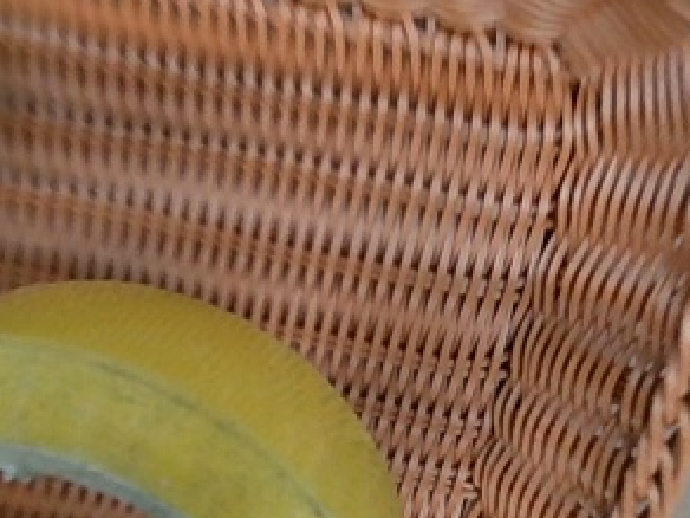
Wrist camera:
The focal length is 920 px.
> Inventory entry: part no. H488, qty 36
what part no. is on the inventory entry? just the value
H488
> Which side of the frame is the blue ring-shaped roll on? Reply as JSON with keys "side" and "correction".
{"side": "lower left", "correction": "the roll is yellow, not blue"}
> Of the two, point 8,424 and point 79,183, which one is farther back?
point 79,183
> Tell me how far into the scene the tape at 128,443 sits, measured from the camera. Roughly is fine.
approx. 12 cm
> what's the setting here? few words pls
inside a brown wicker basket
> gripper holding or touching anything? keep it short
can't tell, no gripper in view
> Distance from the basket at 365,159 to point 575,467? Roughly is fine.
approx. 10 cm
